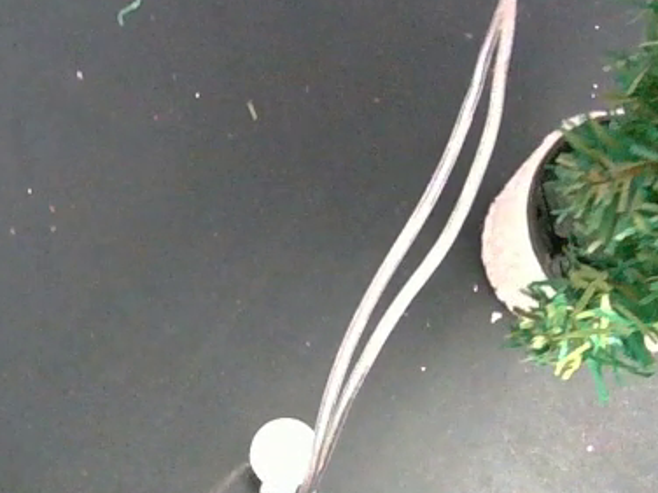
Question: Is the camera more than 6.1 in away from the point at 273,109? Return a boolean.
Answer: true

Question: Work out how far the point at 280,74 is from the camera's viewpoint. Reply in plain English.
Answer: 14.3 in from the camera.

Question: the camera and the point at 37,336 more than 30 in apart? Return a boolean.
Answer: false

